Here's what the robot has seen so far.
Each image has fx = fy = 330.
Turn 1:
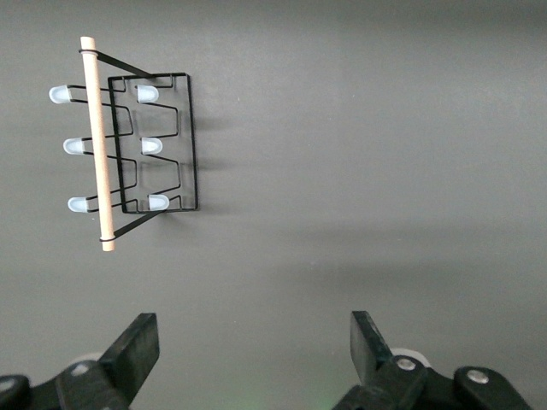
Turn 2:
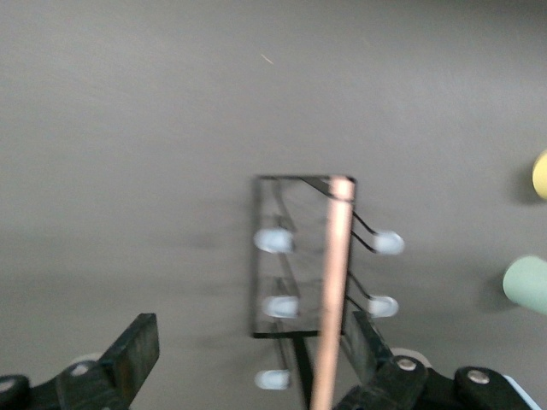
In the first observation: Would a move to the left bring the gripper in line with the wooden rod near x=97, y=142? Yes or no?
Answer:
yes
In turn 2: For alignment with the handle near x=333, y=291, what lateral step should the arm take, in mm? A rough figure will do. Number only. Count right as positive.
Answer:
55
